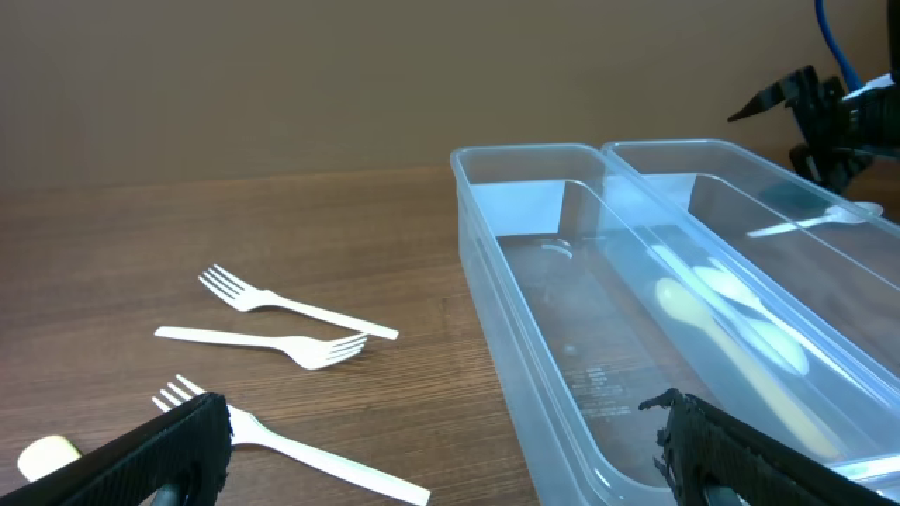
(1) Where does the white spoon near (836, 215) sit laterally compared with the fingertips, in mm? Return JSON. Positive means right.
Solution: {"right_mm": 276}
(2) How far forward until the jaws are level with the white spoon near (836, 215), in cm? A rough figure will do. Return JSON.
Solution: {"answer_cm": 23}
